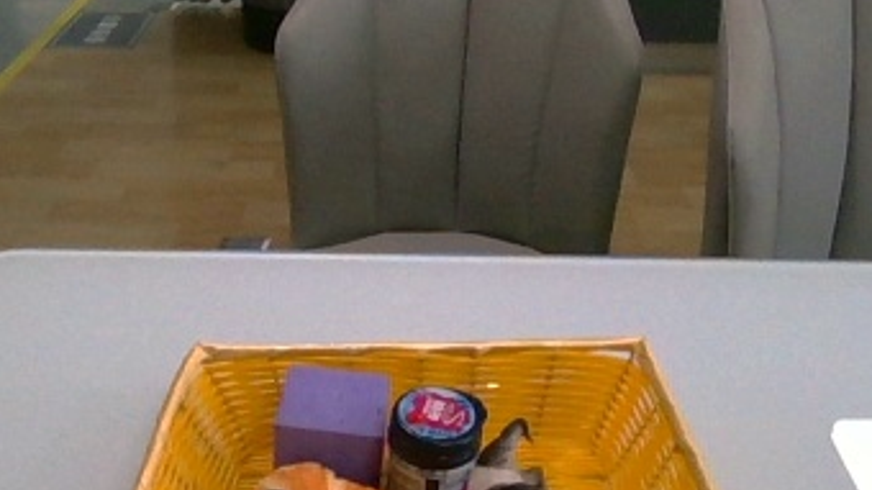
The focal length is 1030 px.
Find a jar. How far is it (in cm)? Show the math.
Position in the image: (434, 434)
Edges: (389, 461), (470, 471)
Size in pixels = sqrt((470 - 389)^2 + (471 - 461)^2) = 82 px
Physical size: about 4.1 cm
Distance = focal length * physical size / size in pixels = 1030 * 4.1 / 82 = 51.5 cm
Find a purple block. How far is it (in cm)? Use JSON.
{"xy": [332, 414], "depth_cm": 54.2}
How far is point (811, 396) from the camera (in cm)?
69.5
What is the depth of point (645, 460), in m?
0.560
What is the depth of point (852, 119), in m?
1.182
